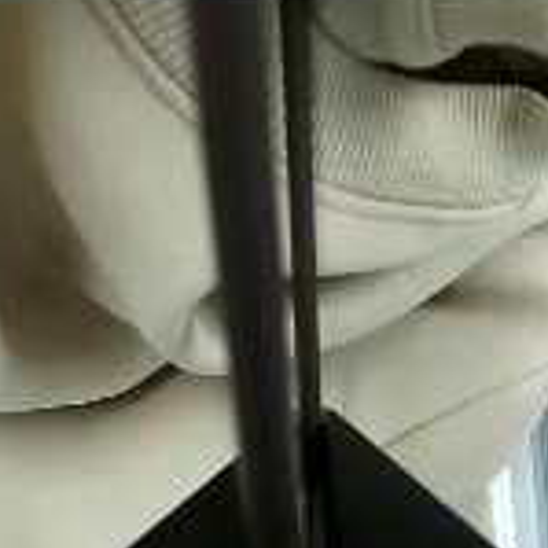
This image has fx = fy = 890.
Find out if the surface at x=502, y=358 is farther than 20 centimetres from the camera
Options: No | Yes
Yes

